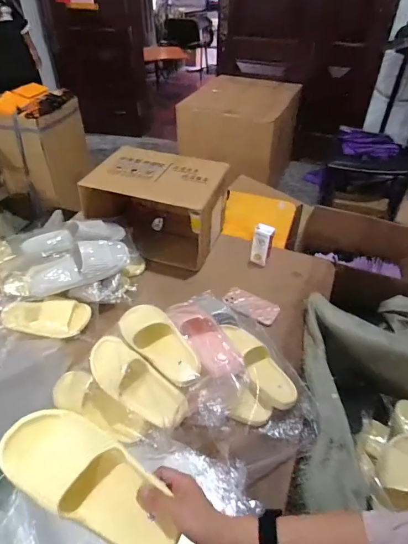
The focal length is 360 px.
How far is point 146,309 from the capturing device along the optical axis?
0.839 m

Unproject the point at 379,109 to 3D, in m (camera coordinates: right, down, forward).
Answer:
(0.990, -0.918, 2.045)

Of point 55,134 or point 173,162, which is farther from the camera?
point 55,134

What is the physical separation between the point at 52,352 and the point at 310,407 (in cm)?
62.6

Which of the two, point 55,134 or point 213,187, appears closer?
point 213,187

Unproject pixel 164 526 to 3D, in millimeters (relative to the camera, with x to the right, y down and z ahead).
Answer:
(-49, 318, 453)

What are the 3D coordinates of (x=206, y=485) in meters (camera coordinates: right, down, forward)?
(0.005, 0.411, 0.697)

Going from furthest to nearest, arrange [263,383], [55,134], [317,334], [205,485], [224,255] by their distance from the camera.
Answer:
[55,134] → [224,255] → [317,334] → [263,383] → [205,485]

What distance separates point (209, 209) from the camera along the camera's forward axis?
3.341 ft

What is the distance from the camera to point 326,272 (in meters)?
1.078

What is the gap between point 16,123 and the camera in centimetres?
181.8

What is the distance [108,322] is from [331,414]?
59.5 cm

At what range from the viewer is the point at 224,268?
1134 mm

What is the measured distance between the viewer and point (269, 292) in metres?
1.089

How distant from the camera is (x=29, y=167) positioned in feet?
6.518

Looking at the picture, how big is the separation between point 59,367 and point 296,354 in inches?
23.25

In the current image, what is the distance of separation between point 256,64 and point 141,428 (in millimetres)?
2427

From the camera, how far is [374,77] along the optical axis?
2.070 m

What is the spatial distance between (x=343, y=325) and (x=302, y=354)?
0.132 metres

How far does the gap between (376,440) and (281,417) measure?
0.256m

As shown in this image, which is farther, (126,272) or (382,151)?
(382,151)

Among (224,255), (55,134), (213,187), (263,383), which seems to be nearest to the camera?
(263,383)

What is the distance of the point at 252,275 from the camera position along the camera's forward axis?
3.686 ft
